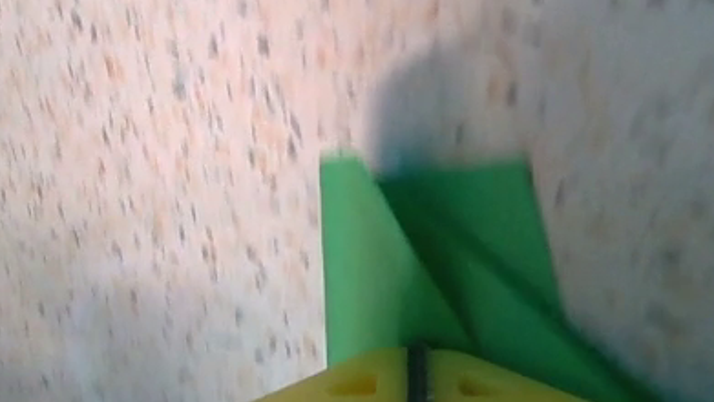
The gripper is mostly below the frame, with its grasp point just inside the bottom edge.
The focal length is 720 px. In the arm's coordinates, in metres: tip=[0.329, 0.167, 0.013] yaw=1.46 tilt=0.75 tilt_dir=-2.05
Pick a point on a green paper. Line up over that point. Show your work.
Green paper: pixel (442, 251)
Where the gripper would land: (444, 369)
Error right in the picture ≈ 0.002 m
Error up in the picture ≈ 0.018 m
Picture right, in the arm's axes = (cos(yaw), sin(yaw)) = (cos(1.46), sin(1.46)) = (0.111, 0.994)
Picture up, in the arm's axes = (-sin(yaw), cos(yaw)) = (-0.994, 0.111)
Move = error right × picture right + error up × picture up = 0.002 × (0.111, 0.994) + 0.018 × (-0.994, 0.111) = (-0.018, 0.004) m
New position = tip + move = (0.329, 0.167) + (-0.018, 0.004) = (0.311, 0.171) m
Distance to move = √((-0.018)² + 0.004²) = 0.018 m
Already lined up (within 0.02 m)? 0.018 < 0.02, so yes
